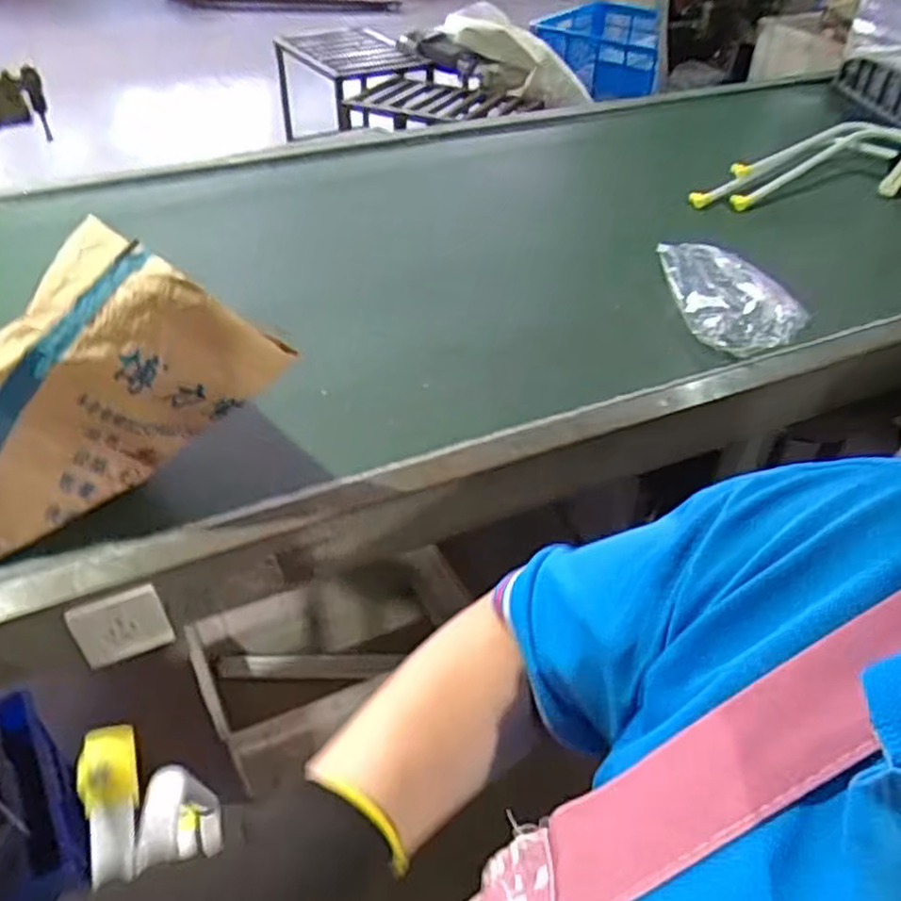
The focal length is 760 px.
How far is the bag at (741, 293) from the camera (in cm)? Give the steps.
Endpoints: (656, 246), (790, 342)
Actual span ≈ 25.3 cm
Span in pixels = √((790 − 656)² + (342 − 246)²) = 165 px
Depth = focal length × actual span / span in pixels = 760 × 25.3 / 165 = 116.5 cm
